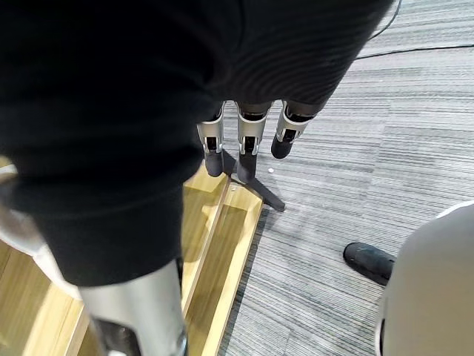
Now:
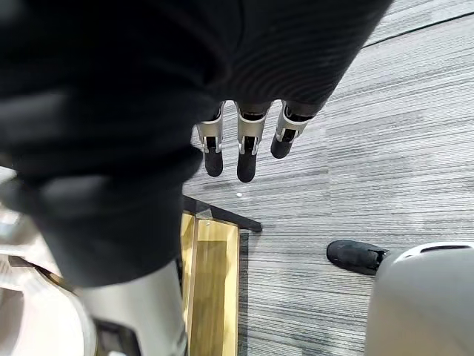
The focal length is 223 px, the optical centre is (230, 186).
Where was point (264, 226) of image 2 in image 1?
[286, 208]
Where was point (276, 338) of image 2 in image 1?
[268, 313]
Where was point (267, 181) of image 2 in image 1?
[304, 164]
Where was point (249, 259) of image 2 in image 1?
[263, 235]
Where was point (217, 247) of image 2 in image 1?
[236, 214]
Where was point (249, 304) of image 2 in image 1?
[251, 275]
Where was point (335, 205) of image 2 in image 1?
[369, 207]
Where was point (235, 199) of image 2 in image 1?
[266, 173]
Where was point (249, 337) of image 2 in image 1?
[242, 304]
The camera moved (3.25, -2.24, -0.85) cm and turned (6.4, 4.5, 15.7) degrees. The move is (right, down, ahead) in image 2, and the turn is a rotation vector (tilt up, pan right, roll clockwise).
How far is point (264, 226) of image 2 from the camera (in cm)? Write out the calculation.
Match in image 1: (286, 208)
Lens distortion: small
Without the rotation = (286, 208) rotated by (-6.4, -4.5, -15.7) degrees = (276, 219)
Disparity in x = 276 - 264 = 12 px
Pixels from centre = 276 - 230 = 46 px
Depth = (focal length × move right - pixels from centre × move ahead) / disparity = (223 × 3.25 - 46 × (-0.85)) / 12 = (724.75 - (-39.1)) / 12 = 763.85 / 12 = 63.7 cm
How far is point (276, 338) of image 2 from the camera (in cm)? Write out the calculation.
Match in image 1: (268, 313)
Lens distortion: small
Without the rotation = (268, 313) rotated by (-6.4, -4.5, -15.7) degrees = (290, 332)
Disparity in x = 290 - 276 = 14 px
Pixels from centre = 290 - 230 = 60 px
Depth = (focal length × move right - pixels from centre × move ahead) / disparity = (223 × 3.25 - 60 × (-0.85)) / 14 = (724.75 - (-51)) / 14 = 775.75 / 14 = 55.4 cm
